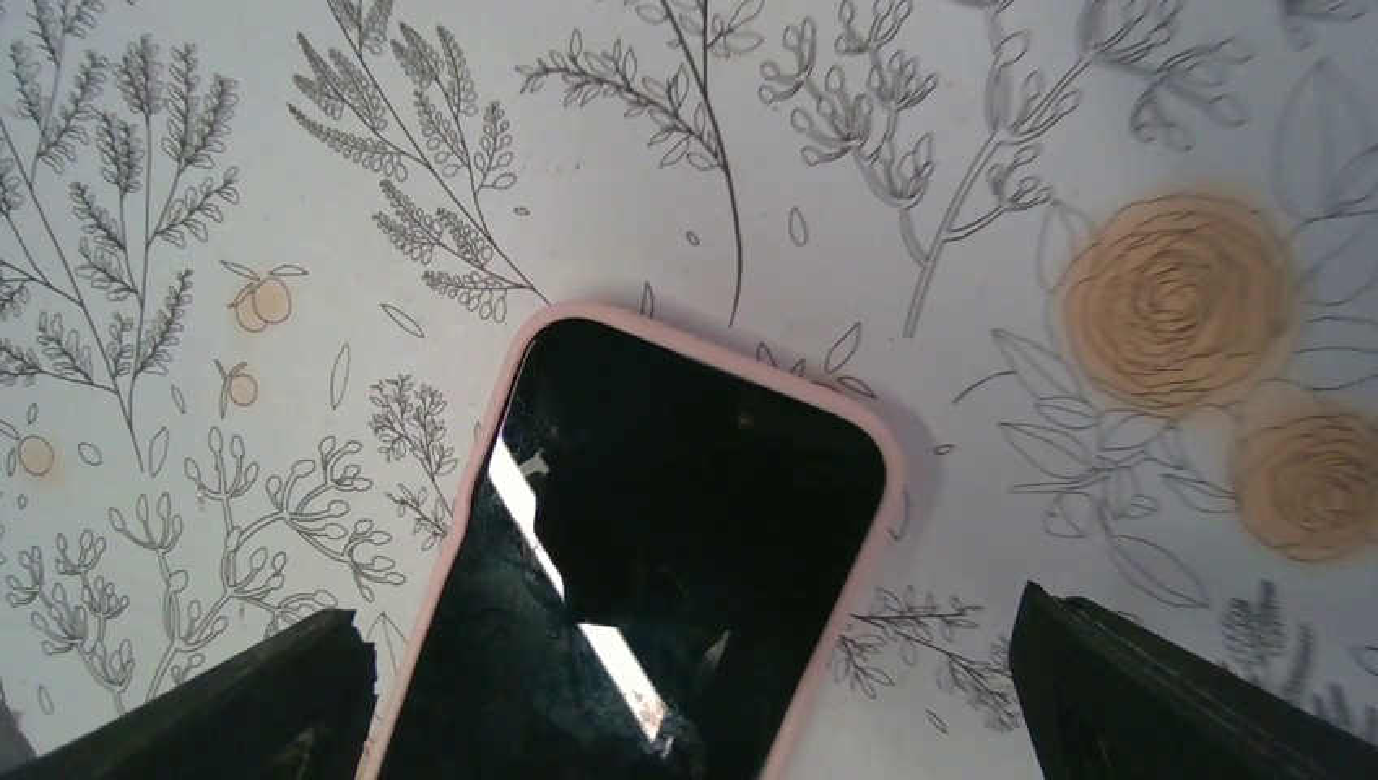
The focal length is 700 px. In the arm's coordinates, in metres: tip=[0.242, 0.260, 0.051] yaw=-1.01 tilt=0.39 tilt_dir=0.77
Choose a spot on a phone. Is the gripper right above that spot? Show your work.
Phone: at (650, 537)
Going straight down, the gripper lands at: (723, 574)
Offset right in the image ≈ -0.013 m
Offset up in the image ≈ 0.007 m
Image right, in the arm's axes = (cos(yaw), sin(yaw)) = (cos(-1.01), sin(-1.01)) = (0.532, -0.847)
Image up, in the arm's axes = (-sin(yaw), cos(yaw)) = (0.847, 0.532)
Move = offset right · image right + offset up · image up = -0.013 · (0.532, -0.847) + 0.007 · (0.847, 0.532) = (-0.001, 0.015) m
Target = tip + move = (0.242, 0.260) + (-0.001, 0.015) = (0.241, 0.275) m
Length of the move = √((-0.001)² + 0.015²) = 0.015 m
Lined up (within 0.02 m)? 0.015 < 0.02, so yes
